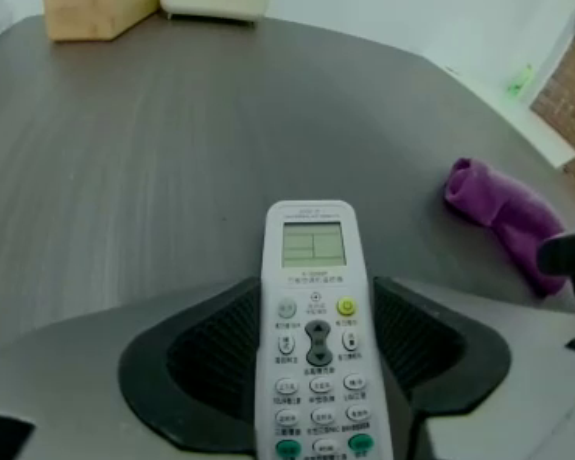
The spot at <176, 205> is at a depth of 13.8 centimetres.
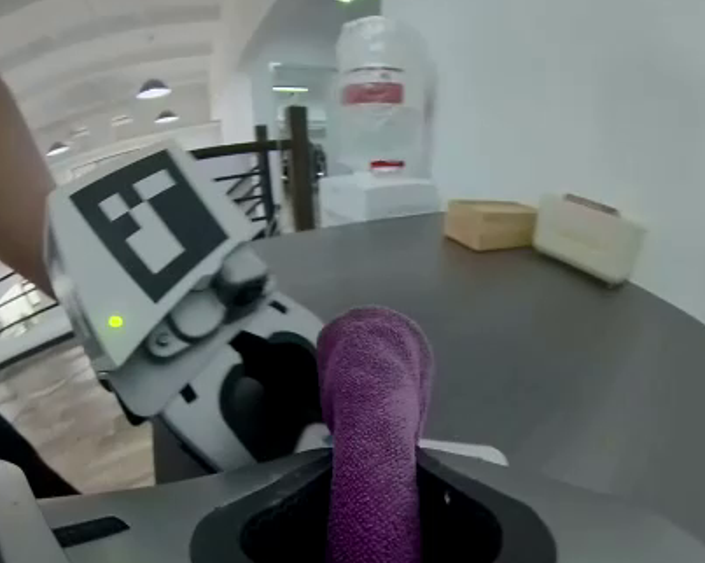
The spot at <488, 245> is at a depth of 50.0 centimetres.
